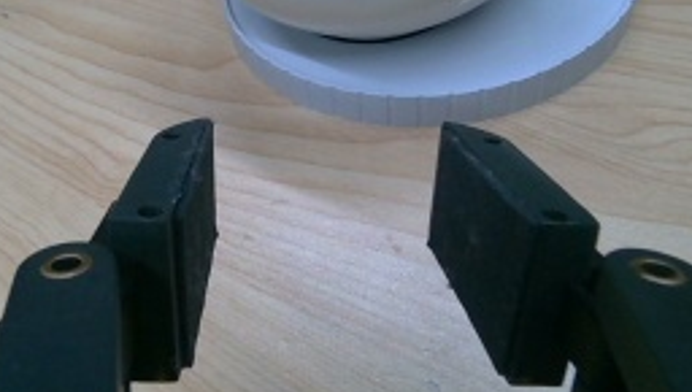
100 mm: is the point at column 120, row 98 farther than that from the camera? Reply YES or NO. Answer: YES
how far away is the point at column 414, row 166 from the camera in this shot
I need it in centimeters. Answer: The depth is 20.0 cm.
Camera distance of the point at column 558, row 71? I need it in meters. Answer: The depth is 0.203 m.
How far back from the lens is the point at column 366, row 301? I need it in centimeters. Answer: Somewhere near 17.4 cm.
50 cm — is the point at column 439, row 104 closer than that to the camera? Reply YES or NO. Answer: YES
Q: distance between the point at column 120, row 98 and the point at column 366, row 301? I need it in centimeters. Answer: Straight line: 13.4 cm.
